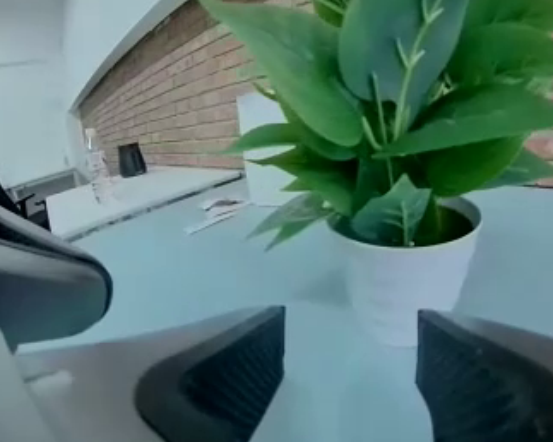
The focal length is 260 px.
Of the spot at (120, 88) and the spot at (202, 233), the more remote from the camera is the spot at (120, 88).
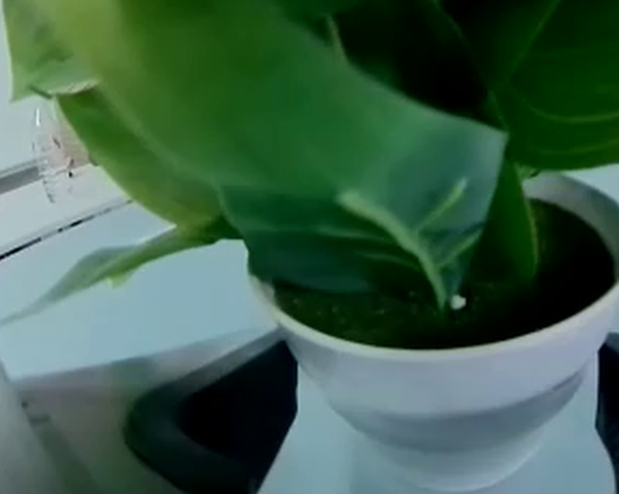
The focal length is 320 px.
Of the spot at (408, 337) and the spot at (538, 339), the more remote from the camera is the spot at (408, 337).
